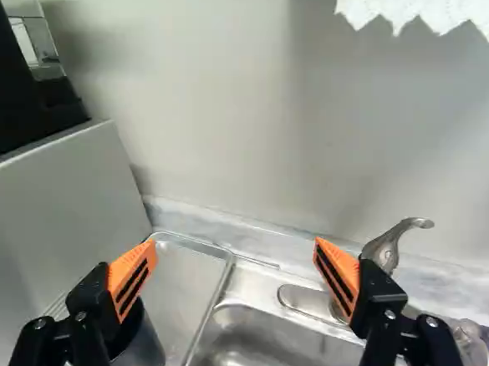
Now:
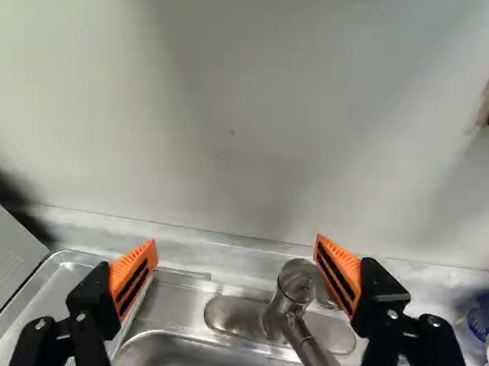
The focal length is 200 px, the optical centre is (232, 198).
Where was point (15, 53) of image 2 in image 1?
[190, 87]
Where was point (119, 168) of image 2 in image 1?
[229, 168]
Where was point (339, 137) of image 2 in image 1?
[412, 152]
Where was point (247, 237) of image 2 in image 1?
[317, 234]
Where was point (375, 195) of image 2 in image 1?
[439, 201]
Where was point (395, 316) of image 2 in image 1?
on the gripper
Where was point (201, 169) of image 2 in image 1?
[295, 172]
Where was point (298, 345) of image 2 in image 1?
hidden
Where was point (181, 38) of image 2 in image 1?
[309, 85]
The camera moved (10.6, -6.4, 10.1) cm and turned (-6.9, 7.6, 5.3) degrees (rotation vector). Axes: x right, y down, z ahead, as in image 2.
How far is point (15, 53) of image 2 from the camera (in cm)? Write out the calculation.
Match in image 1: (190, 87)
Lens distortion: too large to triangulate
Estimated depth ≈ 21.4 cm
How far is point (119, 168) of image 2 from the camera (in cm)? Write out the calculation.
Match in image 1: (229, 168)
Lens distortion: small
Corrected for the turn = (229, 168) rotated by (6.9, -7.6, -5.3) degrees = (198, 144)
Shift in x = 198 - 119 = 79 px
Pixels from centre = 198 - 232 = -34 px
Depth = (focal length * move right - pixels from centre * move ahead) / shift = (200 * 10.6 - (-34) * 10.1) / 79 = (2120 - (-343.4)) / 79 = 2463.4 / 79 = 31.2 cm
